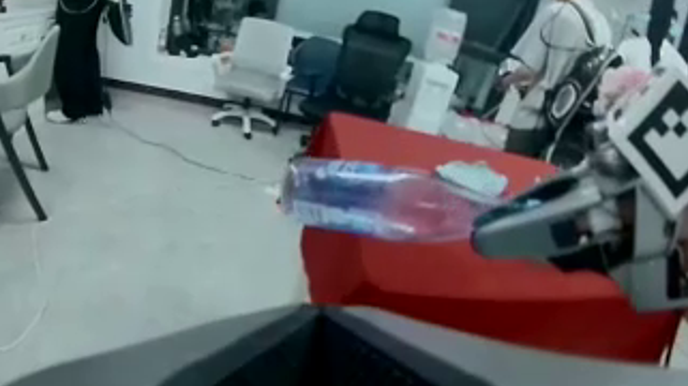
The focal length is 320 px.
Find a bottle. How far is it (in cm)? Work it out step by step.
Pixel: (350, 196)
Opposite edges: (281, 187), (476, 216)
Size in the image = sqrt((476 - 281)^2 + (216 - 187)^2) = 197 px
Real size ≈ 17.4 cm
Distance from the camera = focal length * real size / size in the image = 320 * 17.4 / 197 = 28.3 cm
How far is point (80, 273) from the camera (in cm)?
102.0
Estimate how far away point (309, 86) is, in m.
2.30
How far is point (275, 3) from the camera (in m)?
2.83
